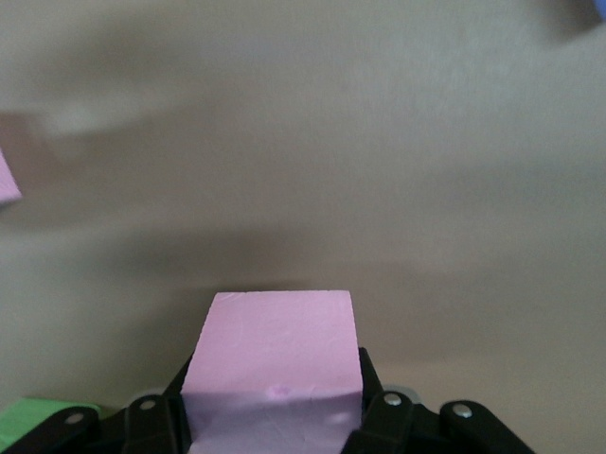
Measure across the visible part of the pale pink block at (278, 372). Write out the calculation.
Real size ≈ 6.1 cm
Edge pixels: (187, 372), (360, 372)
Size in the image = 360 − 187 = 173 px
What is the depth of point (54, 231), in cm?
25.0
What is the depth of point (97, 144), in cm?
23.7
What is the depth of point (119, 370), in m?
0.271
